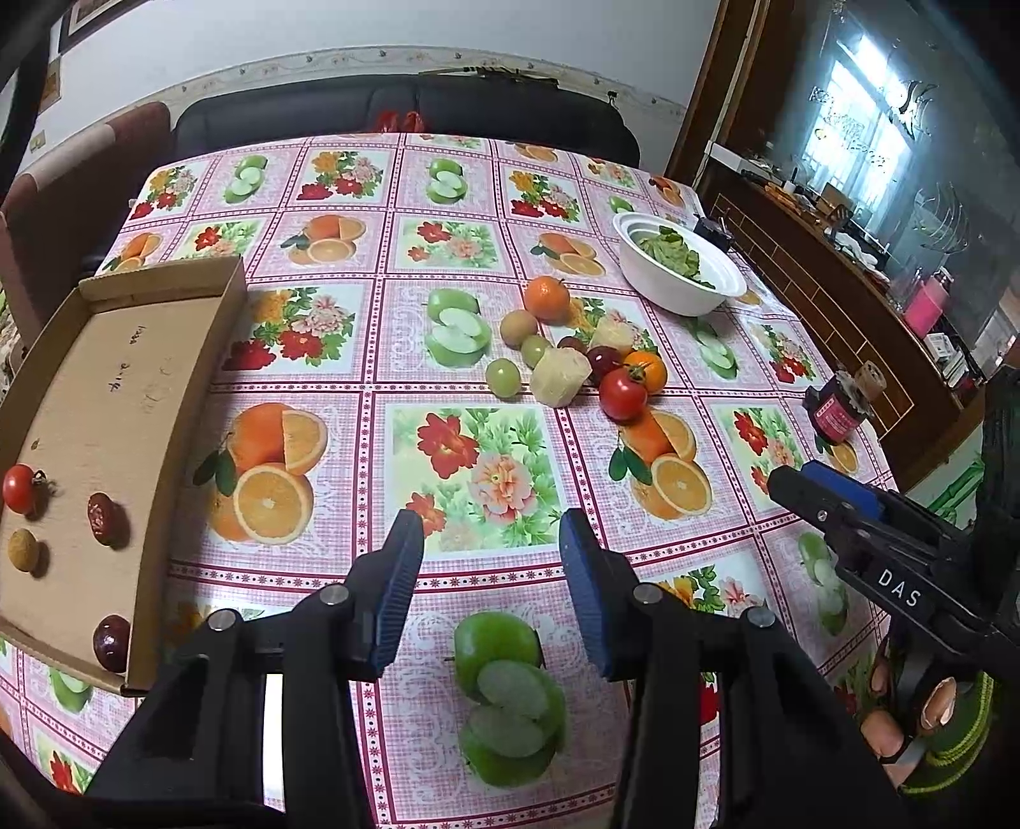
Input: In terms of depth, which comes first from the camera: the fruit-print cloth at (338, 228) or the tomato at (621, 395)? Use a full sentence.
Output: In this photo, of the fruit-print cloth at (338, 228) and the tomato at (621, 395), the one closer to the camera is the tomato.
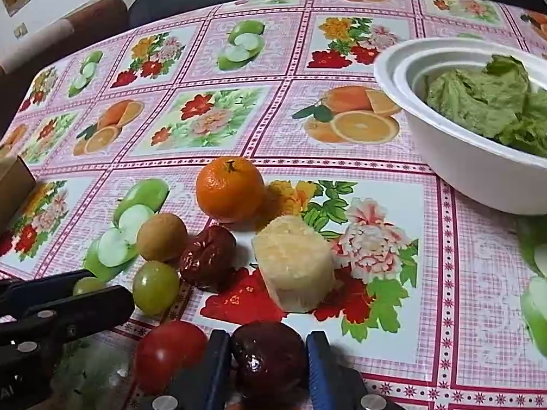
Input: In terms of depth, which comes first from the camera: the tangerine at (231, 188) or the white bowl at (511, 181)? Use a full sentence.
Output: In this photo, of the tangerine at (231, 188) and the white bowl at (511, 181), the one closer to the camera is the white bowl.
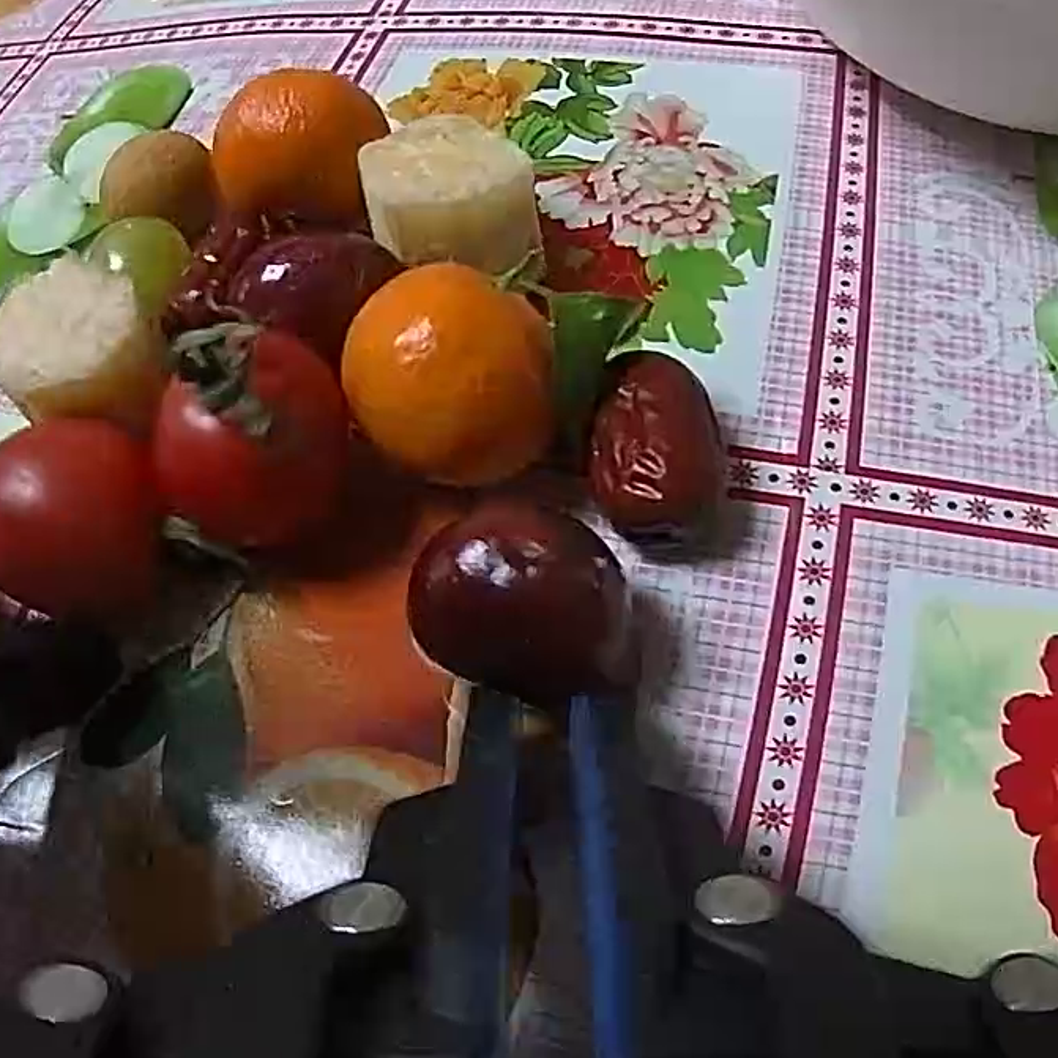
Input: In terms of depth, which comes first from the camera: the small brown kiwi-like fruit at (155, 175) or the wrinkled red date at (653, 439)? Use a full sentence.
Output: In this photo, of the small brown kiwi-like fruit at (155, 175) and the wrinkled red date at (653, 439), the one closer to the camera is the wrinkled red date.
